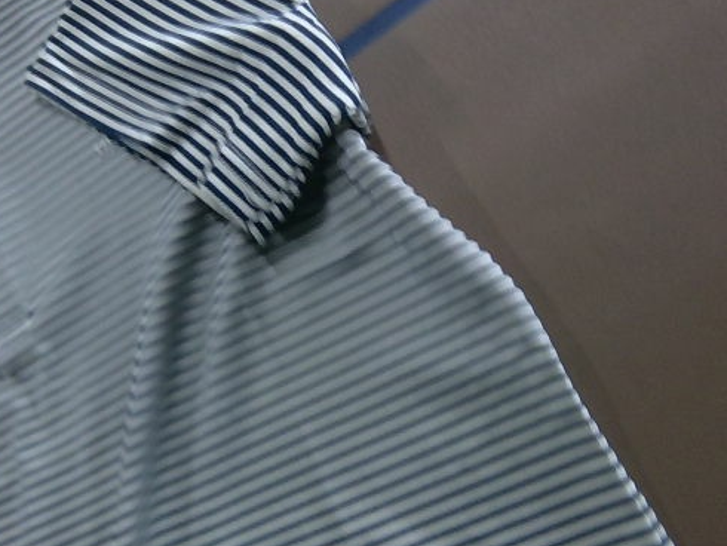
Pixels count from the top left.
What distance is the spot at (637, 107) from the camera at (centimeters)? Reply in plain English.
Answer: Roughly 26.0cm from the viewpoint.
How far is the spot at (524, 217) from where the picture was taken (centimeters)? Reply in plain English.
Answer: 26.8cm from the camera.
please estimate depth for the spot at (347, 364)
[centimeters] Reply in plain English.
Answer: The depth is 28.1cm.
